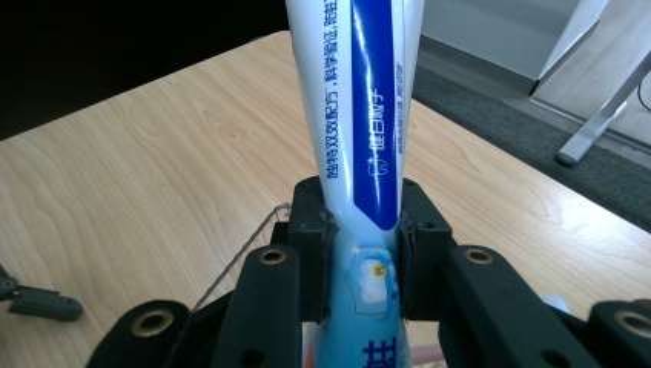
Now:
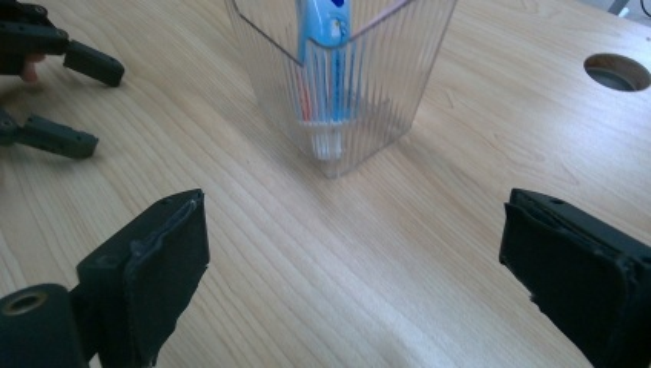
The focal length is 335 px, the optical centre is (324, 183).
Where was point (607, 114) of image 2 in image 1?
out of view
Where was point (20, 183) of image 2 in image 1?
out of view
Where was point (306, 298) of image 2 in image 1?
out of view
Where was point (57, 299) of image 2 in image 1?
on the gripper
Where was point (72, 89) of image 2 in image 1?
[21, 321]
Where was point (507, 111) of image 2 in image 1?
out of view
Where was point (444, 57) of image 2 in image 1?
hidden
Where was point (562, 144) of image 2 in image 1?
out of view
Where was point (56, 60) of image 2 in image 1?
[12, 267]
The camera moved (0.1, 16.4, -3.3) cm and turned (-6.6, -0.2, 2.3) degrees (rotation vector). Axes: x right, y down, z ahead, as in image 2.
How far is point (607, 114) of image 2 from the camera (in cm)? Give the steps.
Match in image 1: out of view, so can't triangulate
Estimated depth: about 25.4 cm
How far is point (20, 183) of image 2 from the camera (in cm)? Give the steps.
Match in image 1: out of view, so can't triangulate
Estimated depth: about 23.6 cm
